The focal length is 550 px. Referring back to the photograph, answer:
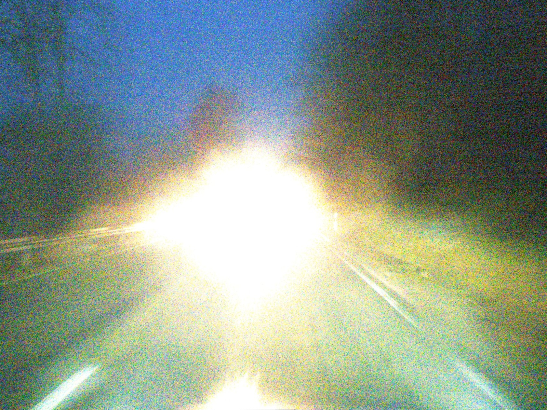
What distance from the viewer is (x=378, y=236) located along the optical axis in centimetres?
2018

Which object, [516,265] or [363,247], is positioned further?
[363,247]

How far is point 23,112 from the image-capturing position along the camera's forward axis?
19876 mm

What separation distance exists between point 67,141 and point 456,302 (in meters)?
19.8

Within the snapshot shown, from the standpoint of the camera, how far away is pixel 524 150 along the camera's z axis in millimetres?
19058

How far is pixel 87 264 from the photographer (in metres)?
14.5

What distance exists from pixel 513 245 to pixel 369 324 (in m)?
5.06

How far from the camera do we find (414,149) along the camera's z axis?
90.6 feet

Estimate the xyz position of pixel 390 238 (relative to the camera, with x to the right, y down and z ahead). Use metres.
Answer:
(3.95, 1.08, 18.50)

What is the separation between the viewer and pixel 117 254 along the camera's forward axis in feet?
59.1

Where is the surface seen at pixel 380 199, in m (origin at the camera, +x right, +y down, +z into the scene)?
(7.59, -0.41, 38.99)

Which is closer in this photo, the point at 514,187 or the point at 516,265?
the point at 516,265

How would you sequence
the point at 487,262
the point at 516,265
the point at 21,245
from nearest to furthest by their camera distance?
the point at 516,265 → the point at 487,262 → the point at 21,245

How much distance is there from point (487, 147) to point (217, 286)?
1334 cm

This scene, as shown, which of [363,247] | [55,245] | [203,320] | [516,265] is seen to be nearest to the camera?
[203,320]

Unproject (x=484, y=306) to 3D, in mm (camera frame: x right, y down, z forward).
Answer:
(2831, 1296, 7348)

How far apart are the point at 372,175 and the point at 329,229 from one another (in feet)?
49.8

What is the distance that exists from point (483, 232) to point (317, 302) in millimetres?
7255

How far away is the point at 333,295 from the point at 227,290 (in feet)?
6.38

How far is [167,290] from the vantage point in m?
9.83

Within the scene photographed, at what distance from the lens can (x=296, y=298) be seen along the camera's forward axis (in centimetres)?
879

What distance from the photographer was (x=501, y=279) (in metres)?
8.92

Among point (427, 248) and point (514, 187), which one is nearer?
point (427, 248)
